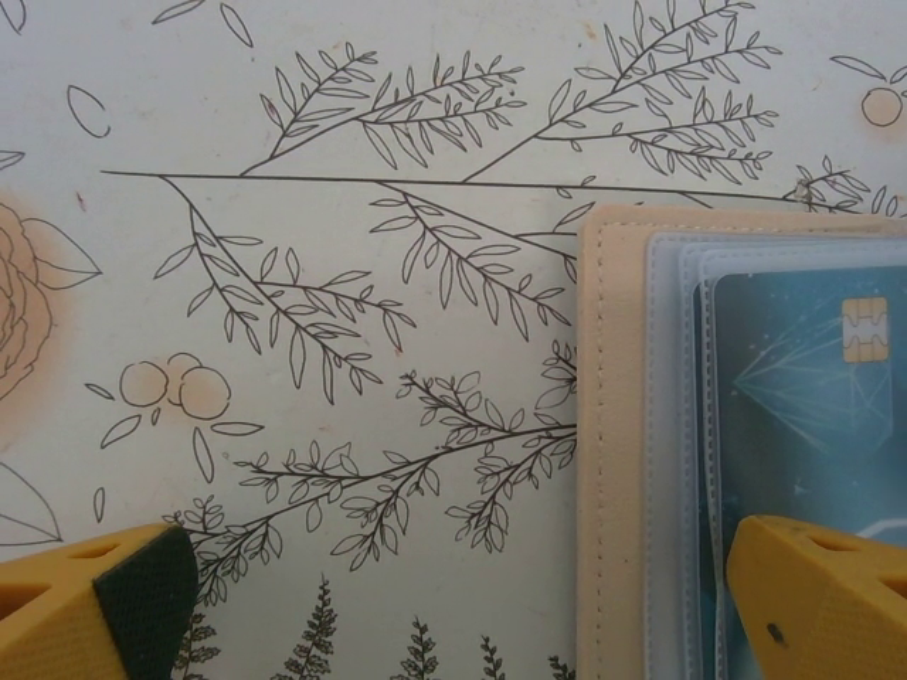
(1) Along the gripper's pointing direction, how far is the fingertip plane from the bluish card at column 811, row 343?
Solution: 14 mm
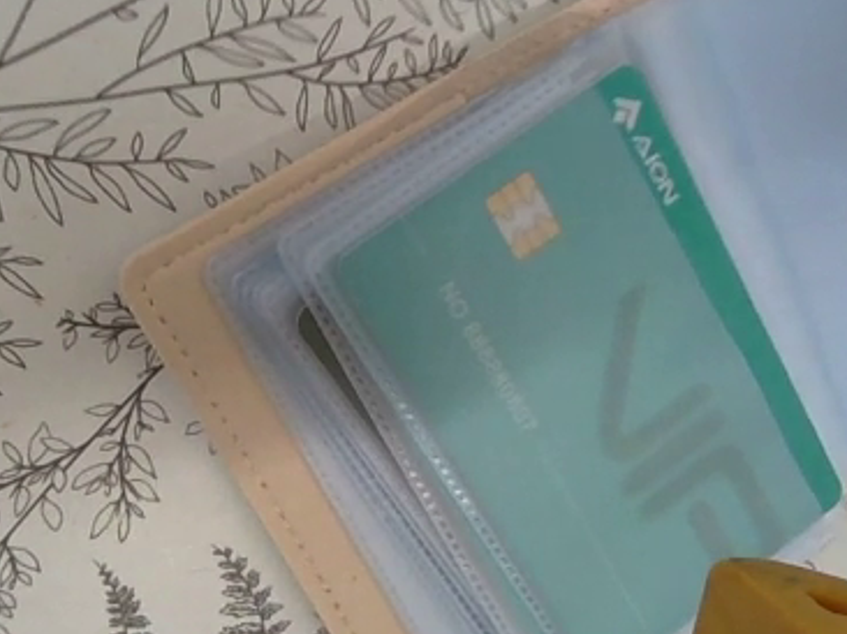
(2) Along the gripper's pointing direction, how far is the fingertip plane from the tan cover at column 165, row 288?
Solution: 52 mm
